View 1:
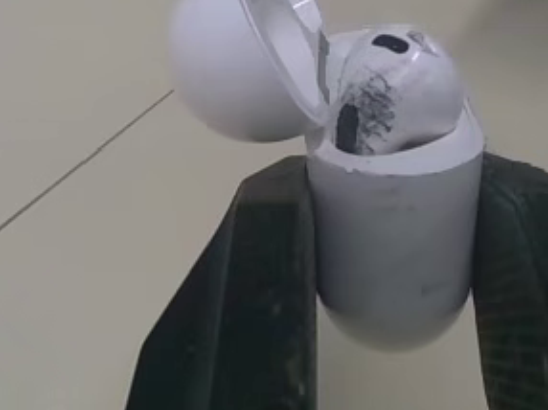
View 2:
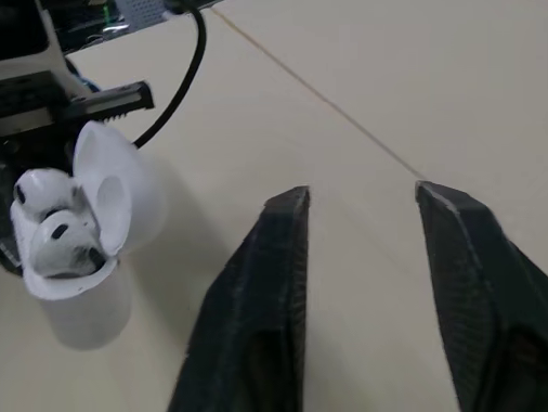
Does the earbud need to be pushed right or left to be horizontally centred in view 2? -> right
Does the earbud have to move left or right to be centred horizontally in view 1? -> left
